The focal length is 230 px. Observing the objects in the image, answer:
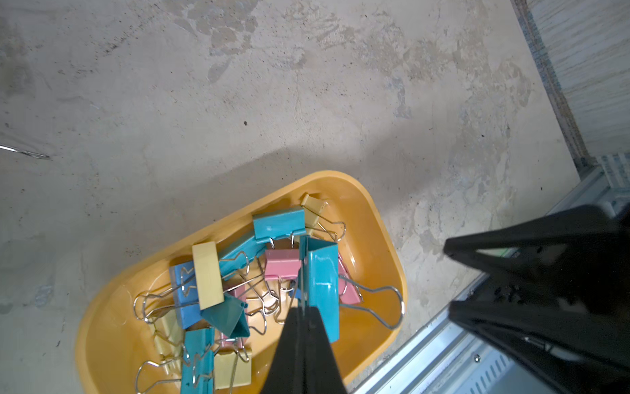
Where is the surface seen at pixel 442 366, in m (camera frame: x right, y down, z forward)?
(0.167, 0.208, 0.313)

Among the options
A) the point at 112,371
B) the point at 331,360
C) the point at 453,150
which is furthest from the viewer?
the point at 453,150

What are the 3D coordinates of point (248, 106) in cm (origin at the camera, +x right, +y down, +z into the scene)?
(-7.5, -9.4, 24.7)

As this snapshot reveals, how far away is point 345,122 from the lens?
0.287 m

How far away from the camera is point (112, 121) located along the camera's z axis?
0.204m

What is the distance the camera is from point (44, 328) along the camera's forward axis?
0.597 feet

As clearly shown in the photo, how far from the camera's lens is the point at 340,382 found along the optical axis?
2.45 inches

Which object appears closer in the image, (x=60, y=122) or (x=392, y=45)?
(x=60, y=122)

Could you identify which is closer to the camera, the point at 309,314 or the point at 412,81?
the point at 309,314

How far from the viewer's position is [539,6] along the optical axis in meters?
0.418

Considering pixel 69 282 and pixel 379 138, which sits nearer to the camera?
pixel 69 282

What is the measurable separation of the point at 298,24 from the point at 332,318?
0.988 feet

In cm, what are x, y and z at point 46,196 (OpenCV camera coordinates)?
(-23.2, 0.0, 18.5)

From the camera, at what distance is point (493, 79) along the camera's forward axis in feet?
1.270

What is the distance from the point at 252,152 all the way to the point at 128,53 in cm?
14.7

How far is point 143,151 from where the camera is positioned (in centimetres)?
21.1

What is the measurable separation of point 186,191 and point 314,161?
140 millimetres

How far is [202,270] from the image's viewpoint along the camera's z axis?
0.193 m

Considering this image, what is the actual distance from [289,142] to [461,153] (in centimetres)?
26.6

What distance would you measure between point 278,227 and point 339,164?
10.9 cm

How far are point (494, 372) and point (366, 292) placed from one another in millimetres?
243

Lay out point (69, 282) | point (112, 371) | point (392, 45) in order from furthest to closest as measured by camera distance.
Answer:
point (392, 45), point (69, 282), point (112, 371)

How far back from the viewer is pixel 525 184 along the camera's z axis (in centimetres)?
39.3
